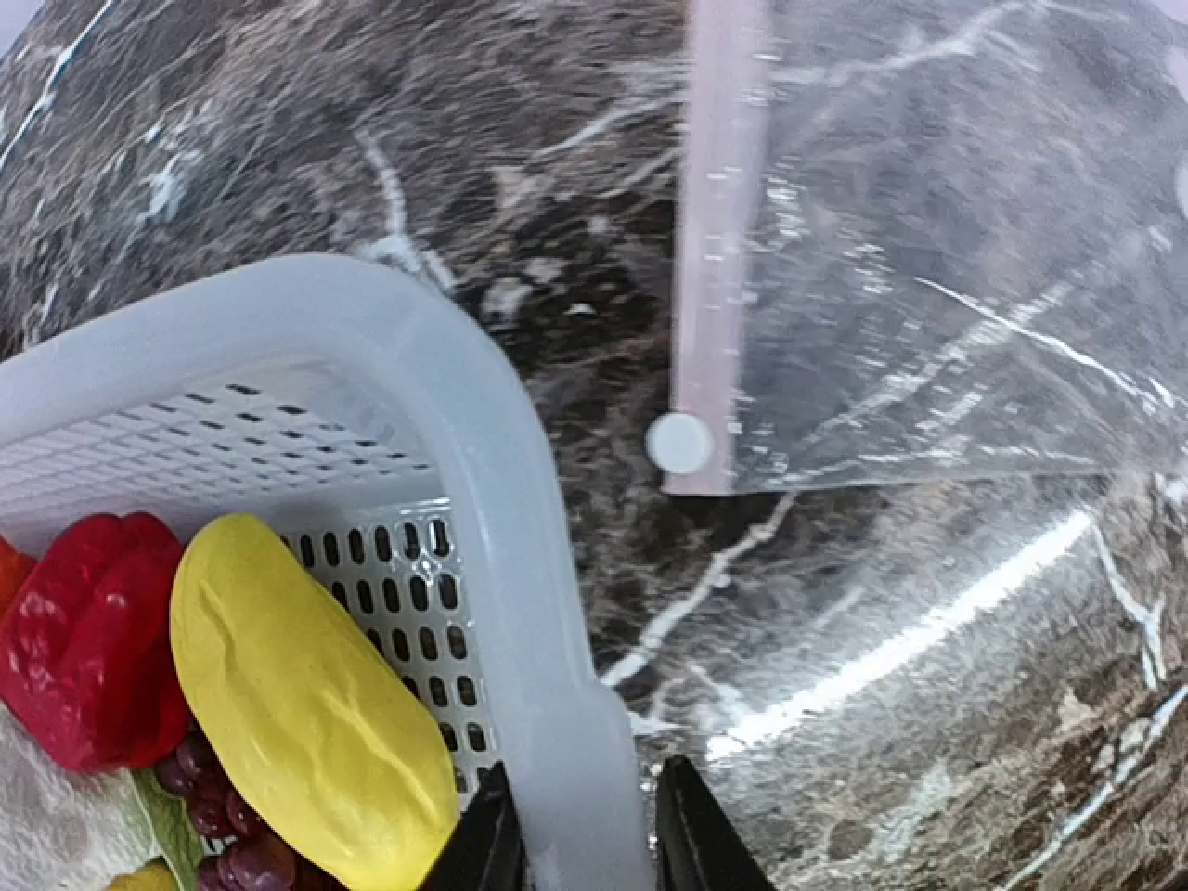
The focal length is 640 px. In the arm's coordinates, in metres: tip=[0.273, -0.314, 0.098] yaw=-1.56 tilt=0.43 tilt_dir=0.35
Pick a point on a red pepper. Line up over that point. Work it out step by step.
Red pepper: pixel (88, 678)
Going straight down, the gripper lands at: (593, 785)
Gap right in the picture ~ -0.140 m
Gap up in the picture ~ -0.005 m (measured parallel to the ground, though from here the point appears above the landing spot)
Picture right, in the arm's axes = (cos(yaw), sin(yaw)) = (cos(-1.56), sin(-1.56)) = (0.011, -1.000)
Picture up, in the arm's axes = (-sin(yaw), cos(yaw)) = (1.000, 0.011)
Move = gap right * picture right + gap up * picture up = -0.140 * (0.011, -1.000) + (-0.005) * (1.000, 0.011) = (-0.007, 0.140) m
New position = tip + move = (0.273, -0.314) + (-0.007, 0.140) = (0.266, -0.174) m
Distance to move = sqrt((-0.007)**2 + 0.140**2) = 0.140 m
Lined up to begin with (within 0.02 m)? 0.140 >= 0.02, so no
